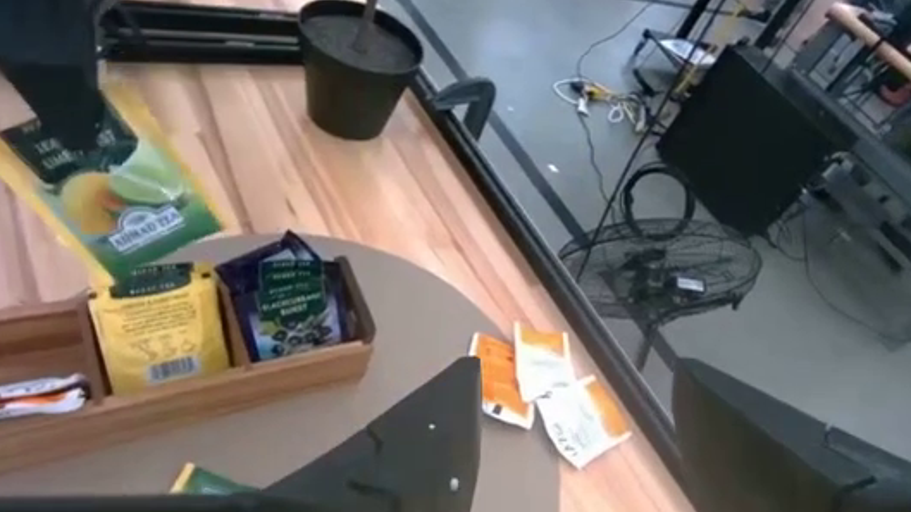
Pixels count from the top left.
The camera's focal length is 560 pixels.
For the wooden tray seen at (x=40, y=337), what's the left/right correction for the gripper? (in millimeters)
left: 308
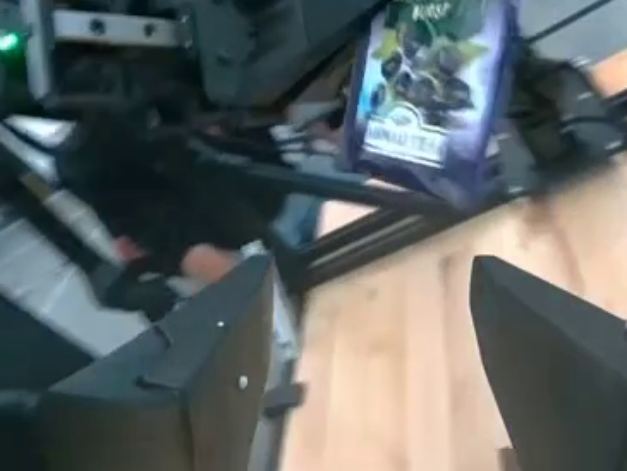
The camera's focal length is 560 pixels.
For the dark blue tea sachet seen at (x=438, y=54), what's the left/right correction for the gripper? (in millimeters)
right: 25
